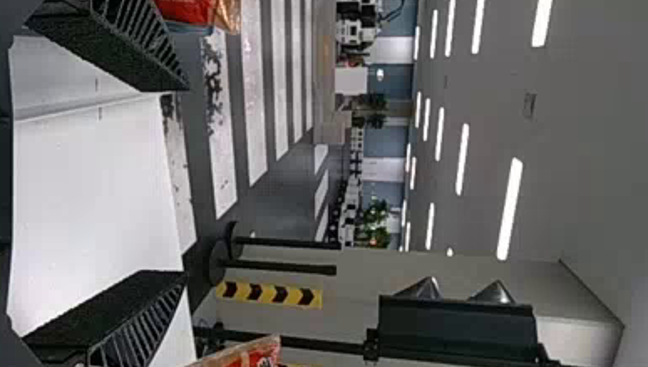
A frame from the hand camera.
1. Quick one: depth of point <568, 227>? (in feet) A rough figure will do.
10
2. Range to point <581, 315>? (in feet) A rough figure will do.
8
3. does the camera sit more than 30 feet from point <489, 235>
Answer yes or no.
no
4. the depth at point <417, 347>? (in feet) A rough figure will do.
6
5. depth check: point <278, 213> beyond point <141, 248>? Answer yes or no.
yes
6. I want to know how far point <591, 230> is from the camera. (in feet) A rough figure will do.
9
